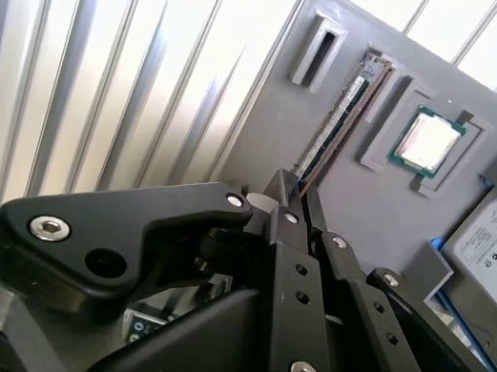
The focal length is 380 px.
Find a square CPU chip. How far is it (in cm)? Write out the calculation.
Location: (430, 136)
Edge pixels: (412, 169), (442, 117)
Apparent size = √((442 − 412)² + (169 − 117)²) = 60 px
Physical size ≈ 3.6 cm
Distance from the camera = focal length × physical size / apparent size = 380 × 3.6 / 60 = 22.8 cm
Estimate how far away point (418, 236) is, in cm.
28.0
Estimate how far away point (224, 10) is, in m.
0.207
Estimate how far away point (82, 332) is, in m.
0.064
